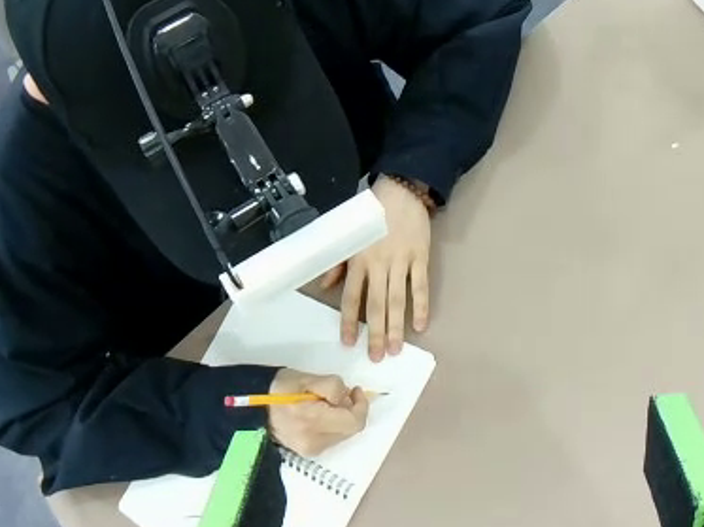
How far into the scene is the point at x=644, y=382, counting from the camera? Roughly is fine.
I'd say 54 cm.
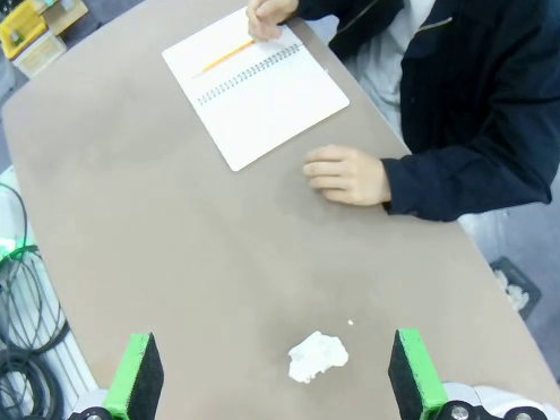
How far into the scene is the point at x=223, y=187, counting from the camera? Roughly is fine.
I'd say 61 cm.
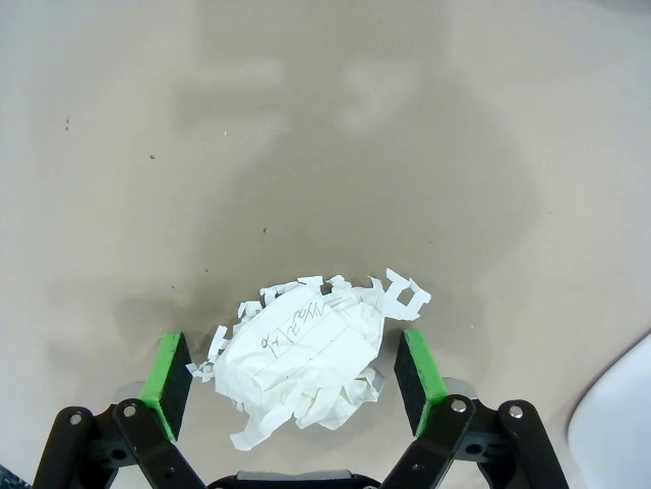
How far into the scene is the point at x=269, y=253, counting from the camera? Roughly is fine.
I'd say 13 cm.
